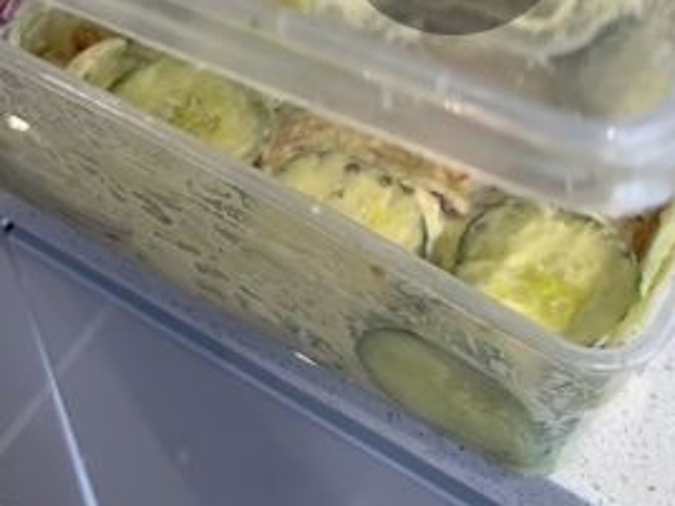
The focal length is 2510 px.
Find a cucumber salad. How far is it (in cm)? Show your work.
Position in the image: (379, 182)
Endpoints: (16, 21), (635, 303)
Span in pixels = sqrt((635 - 16)**2 + (303 - 21)**2) = 680 px
True span ~ 16.1 cm
Distance = focal length * true span / span in pixels = 2510 * 16.1 / 680 = 59.4 cm
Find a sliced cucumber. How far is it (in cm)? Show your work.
Position in the image: (550, 268)
Endpoints: (464, 232), (633, 300)
Span in pixels = sqrt((633 - 464)**2 + (300 - 232)**2) = 182 px
True span ~ 4.2 cm
Distance = focal length * true span / span in pixels = 2510 * 4.2 / 182 = 57.9 cm
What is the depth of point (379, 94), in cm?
57.0
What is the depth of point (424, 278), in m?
0.573
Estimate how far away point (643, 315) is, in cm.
59.1
